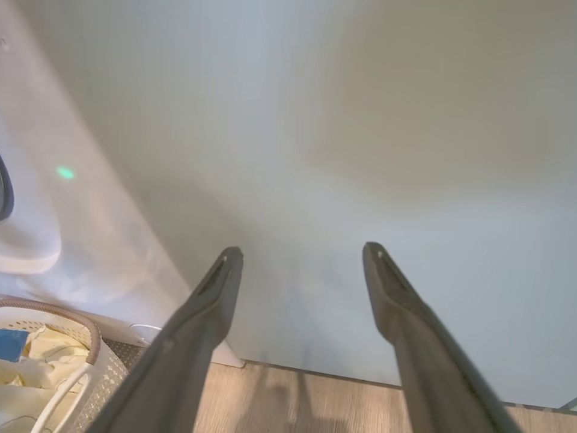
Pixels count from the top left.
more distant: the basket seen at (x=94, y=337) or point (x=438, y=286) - the basket seen at (x=94, y=337)
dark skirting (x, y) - can't see any dark skirting
